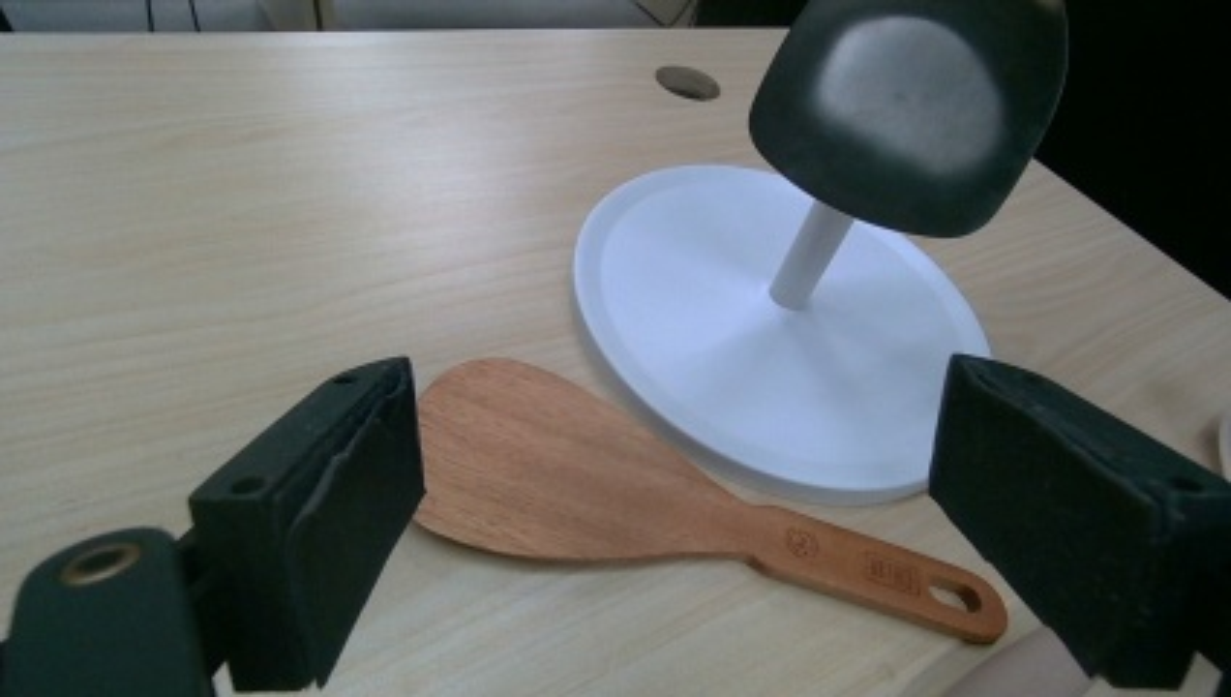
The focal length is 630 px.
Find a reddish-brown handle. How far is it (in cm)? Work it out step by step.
Location: (808, 553)
Edge pixels: (739, 529), (1006, 618)
Apparent size = √((1006 - 739)² + (618 - 529)²) = 281 px
Physical size ≈ 9.7 cm
Distance = focal length × physical size / apparent size = 630 × 9.7 / 281 = 21.7 cm
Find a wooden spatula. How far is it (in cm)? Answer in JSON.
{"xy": [558, 483], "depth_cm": 21.6}
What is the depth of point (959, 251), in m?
0.374
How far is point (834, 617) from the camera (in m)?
0.211
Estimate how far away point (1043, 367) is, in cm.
32.0
